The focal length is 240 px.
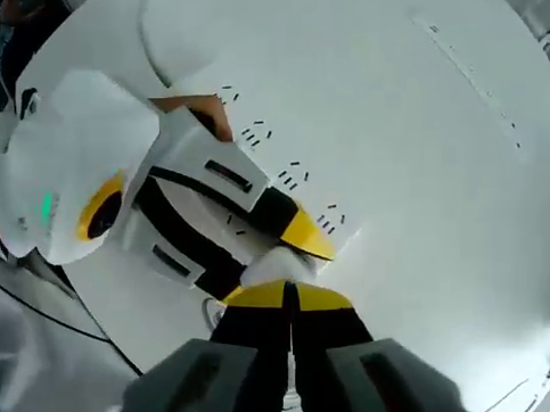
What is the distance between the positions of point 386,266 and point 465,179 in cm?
15.1

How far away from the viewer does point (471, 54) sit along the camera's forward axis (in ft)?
0.731

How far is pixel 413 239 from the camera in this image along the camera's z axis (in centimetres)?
23.5

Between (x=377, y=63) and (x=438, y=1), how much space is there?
0.235 meters

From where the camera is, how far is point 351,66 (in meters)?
0.235

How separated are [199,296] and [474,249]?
0.343m

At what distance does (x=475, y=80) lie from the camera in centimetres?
22.4

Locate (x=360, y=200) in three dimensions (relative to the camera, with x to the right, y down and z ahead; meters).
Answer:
(0.088, -0.004, 0.237)

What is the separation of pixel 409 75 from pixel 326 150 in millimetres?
153

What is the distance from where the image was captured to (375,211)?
0.237m

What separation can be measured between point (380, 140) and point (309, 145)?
80 mm

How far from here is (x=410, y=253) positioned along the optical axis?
0.235m

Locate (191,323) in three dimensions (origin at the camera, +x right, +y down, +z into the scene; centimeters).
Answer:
(-9.9, 14.1, 24.8)

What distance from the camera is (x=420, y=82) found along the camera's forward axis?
0.756ft

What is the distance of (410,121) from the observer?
23.3cm

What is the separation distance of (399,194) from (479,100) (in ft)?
0.683

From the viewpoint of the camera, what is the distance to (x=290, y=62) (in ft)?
0.781

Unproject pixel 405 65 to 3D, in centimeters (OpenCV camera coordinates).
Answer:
(16.4, -17.4, 23.1)
